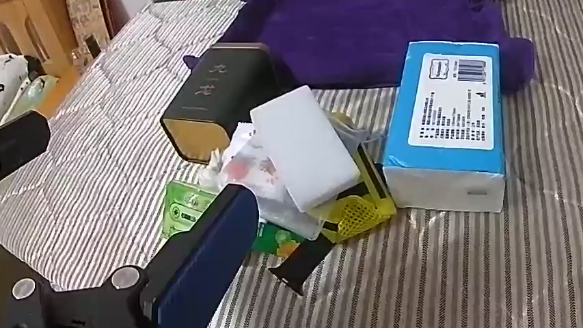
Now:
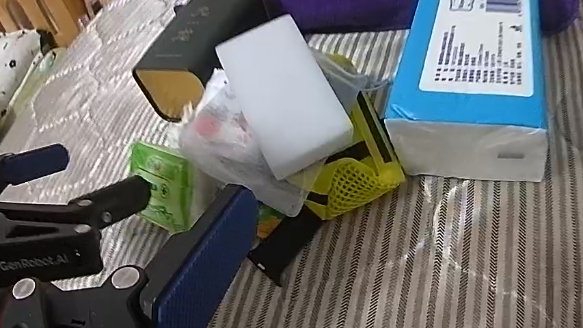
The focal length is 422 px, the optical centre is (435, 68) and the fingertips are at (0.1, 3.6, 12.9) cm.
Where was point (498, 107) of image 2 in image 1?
[468, 158]
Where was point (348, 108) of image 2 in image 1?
[354, 158]
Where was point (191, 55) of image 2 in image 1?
[215, 109]
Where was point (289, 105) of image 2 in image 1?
[310, 157]
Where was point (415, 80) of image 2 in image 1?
[405, 137]
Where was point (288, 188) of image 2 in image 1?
[309, 219]
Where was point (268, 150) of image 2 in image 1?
[294, 190]
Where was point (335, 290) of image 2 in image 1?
[346, 296]
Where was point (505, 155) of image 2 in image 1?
[473, 192]
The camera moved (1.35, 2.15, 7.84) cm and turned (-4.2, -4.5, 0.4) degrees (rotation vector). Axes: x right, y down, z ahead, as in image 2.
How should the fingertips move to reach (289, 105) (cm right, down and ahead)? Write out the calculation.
Same point in image 1: (310, 157)
Lens distortion: small
Without the rotation = (310, 157) rotated by (4.2, 4.5, -0.4) degrees = (347, 124)
Disparity in x = 347 − 289 = 58 px
Pixels from centre = 347 − 435 = -88 px
Depth = (focal length × move right − pixels from centre × move ahead) ÷ disparity = (422 × 1.35 − (-88) × 7.84) ÷ 58 = (569.7 − (-689.92)) ÷ 58 = 1259.62 ÷ 58 = 21.7 cm
Right of the camera ≈ -7.9 cm
Down from the camera ≈ 2.0 cm
Offset = (right, down, depth) − fingertips = (-7.9, 2.0, 21.7) − (0.1, 3.6, 12.9) = (-8.0, -1.6, 8.8) cm
If I closed now, would that point be between the fingertips? no
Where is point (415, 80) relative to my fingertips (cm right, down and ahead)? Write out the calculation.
Same point in image 1: (405, 137)
Lens distortion: small
Without the rotation = (405, 137) rotated by (4.2, 4.5, -0.4) degrees = (439, 106)
Disparity in y = 106 − 80 = 26 px
Pixels from centre = 106 − 68 = 38 px
Depth = (focal length × move down − pixels from centre × move ahead) ÷ disparity = (422 × 2.15 − 38 × 7.84) ÷ 26 = (907.3 − 297.92) ÷ 26 = 609.38 ÷ 26 = 23.4 cm
Right of the camera = (x − centre x) × depth ÷ focal length = (415 − 435) × 23.4 ÷ 422 = -1.1 cm
Down from the camera = (y − centre y) × depth ÷ focal length = (80 − 68) × 23.4 ÷ 422 = 0.7 cm
Offset = (right, down, depth) − fingertips = (-1.1, 0.7, 23.4) − (0.1, 3.6, 12.9) = (-1.2, -2.9, 10.5) cm
If I closed now, would that point be between the fingertips? no
